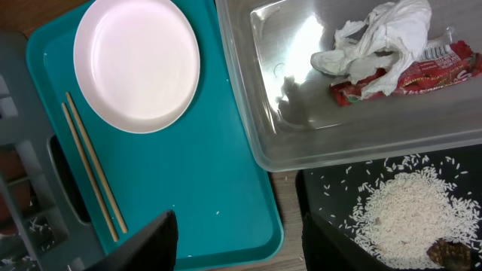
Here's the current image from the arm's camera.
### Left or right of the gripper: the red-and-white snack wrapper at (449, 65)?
right

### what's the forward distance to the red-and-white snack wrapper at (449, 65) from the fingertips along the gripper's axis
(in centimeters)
17.3 cm

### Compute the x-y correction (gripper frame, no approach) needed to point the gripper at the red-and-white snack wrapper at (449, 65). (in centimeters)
right by 20.5 cm, up by 3.5 cm

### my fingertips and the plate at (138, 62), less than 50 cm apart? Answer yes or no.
yes

